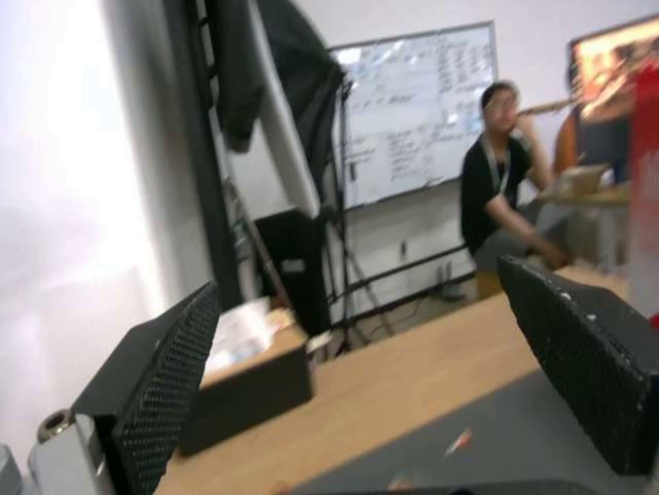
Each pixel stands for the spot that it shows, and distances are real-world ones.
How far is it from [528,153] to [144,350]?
83.44 inches

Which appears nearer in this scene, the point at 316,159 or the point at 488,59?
the point at 316,159

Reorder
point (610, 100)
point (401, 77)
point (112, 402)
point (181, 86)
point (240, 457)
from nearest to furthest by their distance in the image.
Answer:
point (112, 402)
point (240, 457)
point (181, 86)
point (610, 100)
point (401, 77)

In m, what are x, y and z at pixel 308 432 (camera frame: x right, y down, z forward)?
(-0.027, 0.195, 0.476)

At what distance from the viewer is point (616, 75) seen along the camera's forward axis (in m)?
1.102

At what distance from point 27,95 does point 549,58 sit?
3475mm

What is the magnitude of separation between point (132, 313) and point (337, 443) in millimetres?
363

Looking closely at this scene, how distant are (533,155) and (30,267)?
2.079 metres

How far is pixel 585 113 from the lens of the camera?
3.804ft

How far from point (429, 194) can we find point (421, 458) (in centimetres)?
272.0

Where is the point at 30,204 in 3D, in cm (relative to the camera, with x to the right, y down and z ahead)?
(-46.2, -5.4, 51.3)

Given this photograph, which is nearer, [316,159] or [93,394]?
[93,394]

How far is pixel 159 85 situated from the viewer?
72.8cm

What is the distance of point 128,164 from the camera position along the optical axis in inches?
21.36

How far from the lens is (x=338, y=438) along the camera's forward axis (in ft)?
1.479

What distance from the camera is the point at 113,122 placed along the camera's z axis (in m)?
0.530

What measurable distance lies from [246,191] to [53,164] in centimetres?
198.2

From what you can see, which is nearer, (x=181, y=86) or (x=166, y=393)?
(x=166, y=393)

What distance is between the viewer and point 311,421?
495 mm

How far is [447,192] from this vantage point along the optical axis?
2970mm

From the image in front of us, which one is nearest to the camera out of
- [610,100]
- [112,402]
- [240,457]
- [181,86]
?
[112,402]

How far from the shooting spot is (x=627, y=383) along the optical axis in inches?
2.65

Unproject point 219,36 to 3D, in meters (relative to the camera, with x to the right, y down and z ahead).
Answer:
(-0.270, -0.400, 0.824)
